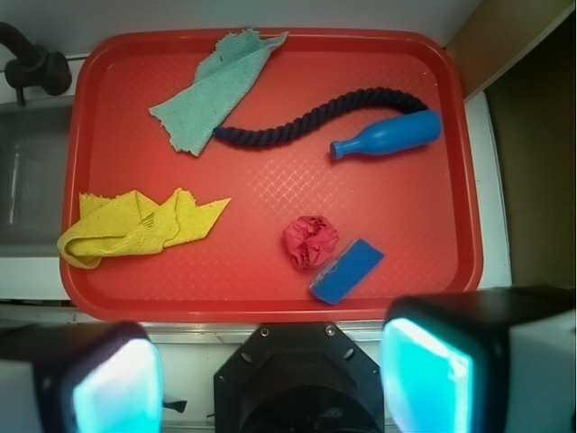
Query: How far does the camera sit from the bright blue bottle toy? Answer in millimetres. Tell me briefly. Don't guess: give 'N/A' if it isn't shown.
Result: Somewhere near 283 millimeters.
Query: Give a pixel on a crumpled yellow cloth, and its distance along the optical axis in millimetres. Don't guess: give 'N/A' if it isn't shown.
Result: (135, 225), 274 millimeters
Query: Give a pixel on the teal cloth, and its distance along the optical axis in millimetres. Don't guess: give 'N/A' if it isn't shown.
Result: (212, 89), 302 millimeters
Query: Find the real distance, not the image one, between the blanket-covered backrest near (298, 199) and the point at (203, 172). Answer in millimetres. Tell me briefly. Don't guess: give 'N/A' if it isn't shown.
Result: N/A
